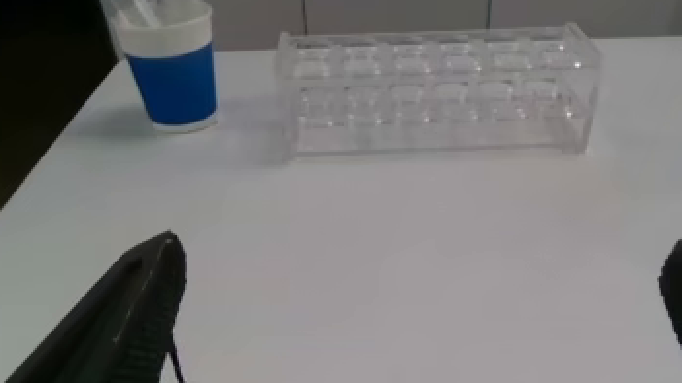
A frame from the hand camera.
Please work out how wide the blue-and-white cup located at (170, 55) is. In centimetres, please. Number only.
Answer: 6.6
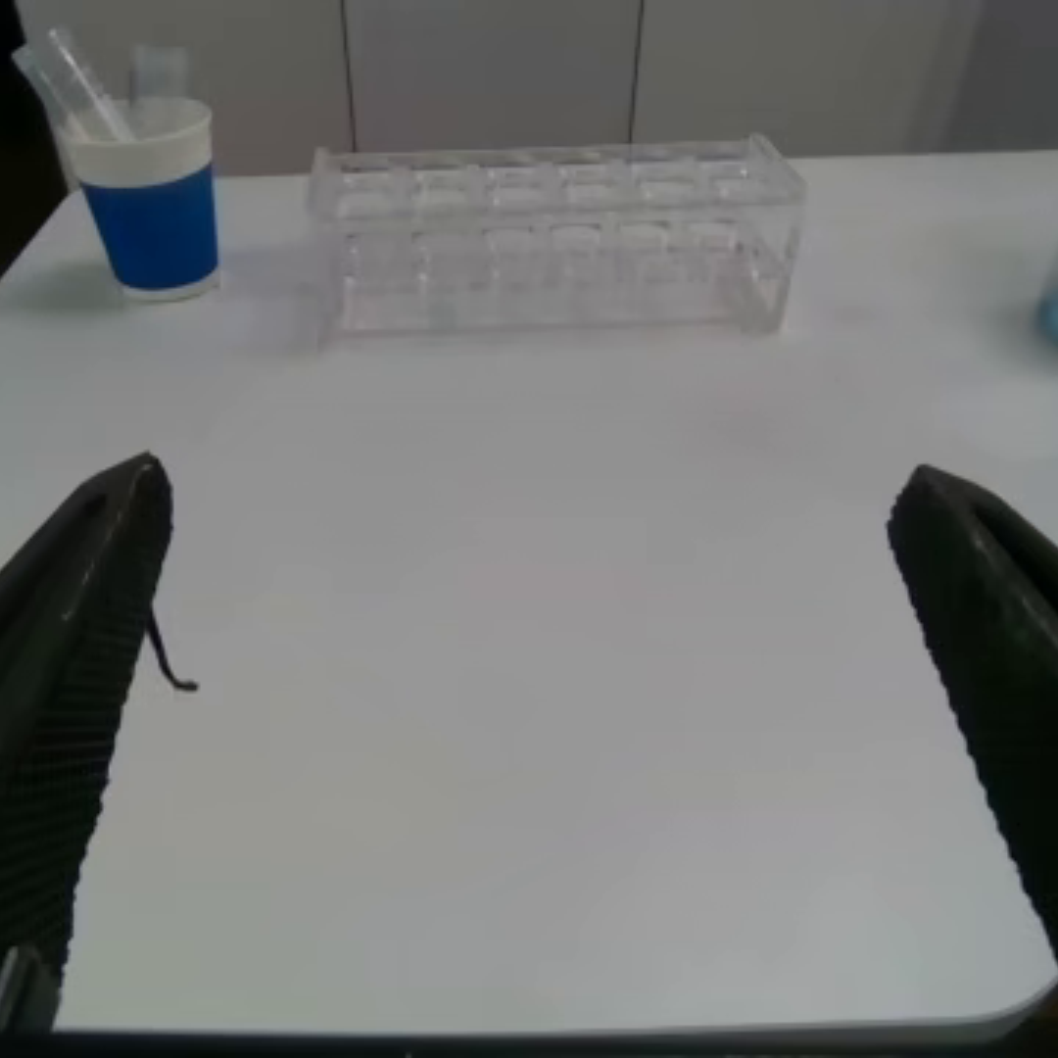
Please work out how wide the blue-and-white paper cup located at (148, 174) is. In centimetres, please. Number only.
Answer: 6.3
